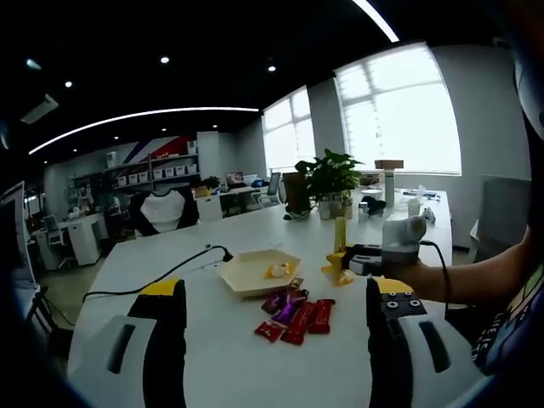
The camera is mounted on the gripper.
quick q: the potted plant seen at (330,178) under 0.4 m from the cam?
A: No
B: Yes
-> A
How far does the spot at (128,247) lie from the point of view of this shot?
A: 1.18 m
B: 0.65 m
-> B
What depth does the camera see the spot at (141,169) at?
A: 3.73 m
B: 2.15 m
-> A
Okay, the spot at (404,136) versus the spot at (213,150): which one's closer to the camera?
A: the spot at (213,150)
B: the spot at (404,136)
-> B
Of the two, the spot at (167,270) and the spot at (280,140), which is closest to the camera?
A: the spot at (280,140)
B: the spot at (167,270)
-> B
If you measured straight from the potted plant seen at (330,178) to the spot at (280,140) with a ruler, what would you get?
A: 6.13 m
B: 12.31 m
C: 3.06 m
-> C
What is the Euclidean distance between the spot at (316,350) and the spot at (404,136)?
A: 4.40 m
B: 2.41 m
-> B
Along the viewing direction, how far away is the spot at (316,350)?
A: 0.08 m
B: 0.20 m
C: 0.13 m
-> B
